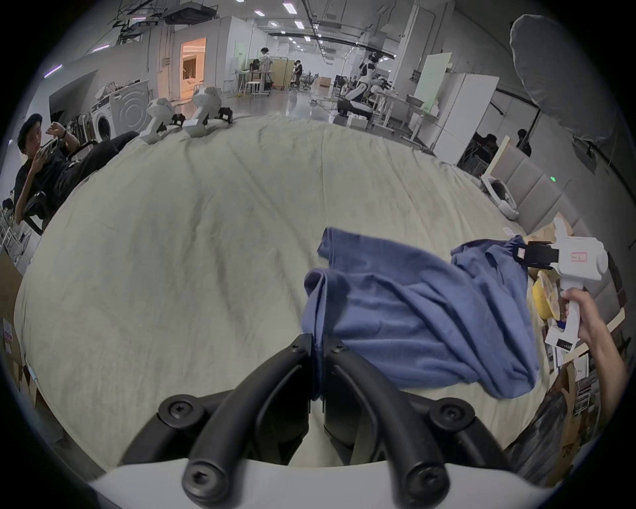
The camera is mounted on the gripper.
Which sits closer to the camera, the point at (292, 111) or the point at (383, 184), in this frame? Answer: the point at (383, 184)
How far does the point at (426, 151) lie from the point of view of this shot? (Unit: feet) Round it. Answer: 9 feet
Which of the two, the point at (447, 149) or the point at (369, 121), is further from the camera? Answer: the point at (369, 121)
